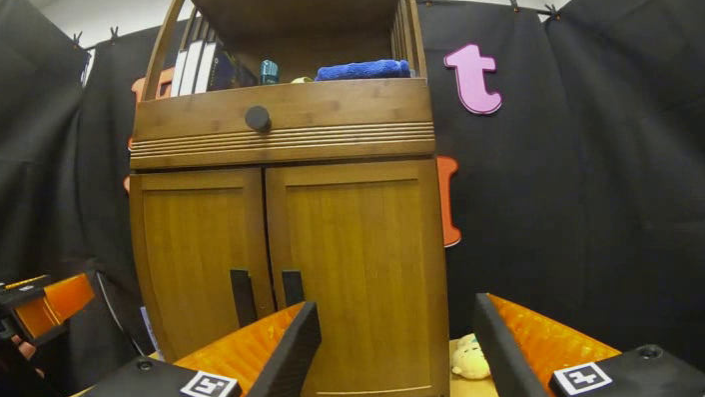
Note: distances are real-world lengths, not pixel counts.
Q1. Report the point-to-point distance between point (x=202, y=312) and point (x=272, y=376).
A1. ~511 mm

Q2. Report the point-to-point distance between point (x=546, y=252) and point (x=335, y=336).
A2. ~821 mm

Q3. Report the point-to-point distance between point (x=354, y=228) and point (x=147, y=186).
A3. ~389 mm

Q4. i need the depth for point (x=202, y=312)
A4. ~509 mm

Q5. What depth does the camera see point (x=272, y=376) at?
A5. ~96 mm

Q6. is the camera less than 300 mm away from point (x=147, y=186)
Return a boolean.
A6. false

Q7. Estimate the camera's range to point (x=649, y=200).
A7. ~691 mm

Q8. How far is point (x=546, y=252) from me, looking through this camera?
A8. ~947 mm

